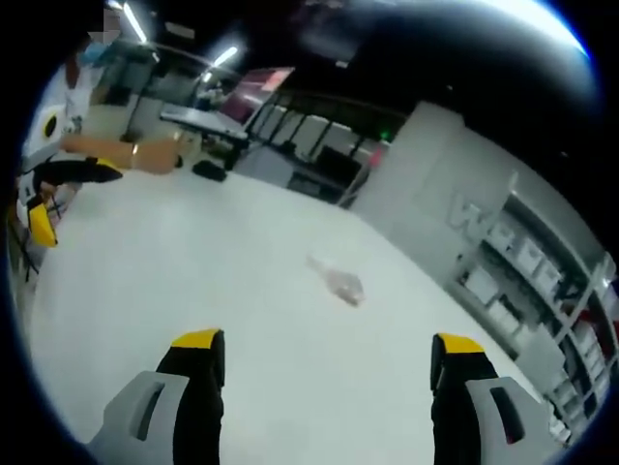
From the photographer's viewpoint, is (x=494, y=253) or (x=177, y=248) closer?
(x=177, y=248)

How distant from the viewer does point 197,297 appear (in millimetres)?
184

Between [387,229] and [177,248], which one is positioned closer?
[177,248]

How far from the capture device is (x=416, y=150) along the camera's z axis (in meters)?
2.404

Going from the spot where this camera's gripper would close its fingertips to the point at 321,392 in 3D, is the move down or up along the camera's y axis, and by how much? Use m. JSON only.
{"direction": "down", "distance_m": 0.100}

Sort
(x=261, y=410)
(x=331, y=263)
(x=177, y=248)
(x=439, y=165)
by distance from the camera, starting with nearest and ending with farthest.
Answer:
(x=261, y=410), (x=177, y=248), (x=331, y=263), (x=439, y=165)

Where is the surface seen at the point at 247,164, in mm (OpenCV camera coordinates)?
(-1019, -1025, 2483)

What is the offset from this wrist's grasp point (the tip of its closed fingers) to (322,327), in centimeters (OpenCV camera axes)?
(-1.2, 6.1, 12.8)

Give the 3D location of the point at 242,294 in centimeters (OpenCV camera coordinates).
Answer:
(-9.9, 6.5, 23.0)

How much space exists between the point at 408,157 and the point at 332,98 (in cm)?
233.6

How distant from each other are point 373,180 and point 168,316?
114.04 inches

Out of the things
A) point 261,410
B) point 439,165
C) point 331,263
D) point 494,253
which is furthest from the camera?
point 439,165

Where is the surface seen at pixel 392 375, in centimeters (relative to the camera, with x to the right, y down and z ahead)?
(9.8, 19.1, 23.2)

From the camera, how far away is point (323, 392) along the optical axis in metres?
0.167

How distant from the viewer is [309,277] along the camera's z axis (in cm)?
34.6

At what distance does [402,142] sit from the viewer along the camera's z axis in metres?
2.511

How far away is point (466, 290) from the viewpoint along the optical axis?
5.862 feet

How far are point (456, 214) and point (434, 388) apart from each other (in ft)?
9.144

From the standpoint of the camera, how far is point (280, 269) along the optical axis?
31.9 centimetres

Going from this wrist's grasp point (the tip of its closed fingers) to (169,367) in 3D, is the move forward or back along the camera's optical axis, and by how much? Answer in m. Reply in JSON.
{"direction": "back", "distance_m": 0.073}

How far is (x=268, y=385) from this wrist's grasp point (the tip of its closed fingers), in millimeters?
100

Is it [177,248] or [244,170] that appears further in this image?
[244,170]

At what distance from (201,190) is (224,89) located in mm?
4377

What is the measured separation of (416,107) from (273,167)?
232.7 cm

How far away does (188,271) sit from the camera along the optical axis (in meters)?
0.204

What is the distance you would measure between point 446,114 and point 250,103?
2.909 meters

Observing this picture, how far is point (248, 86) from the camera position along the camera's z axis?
21.35 inches
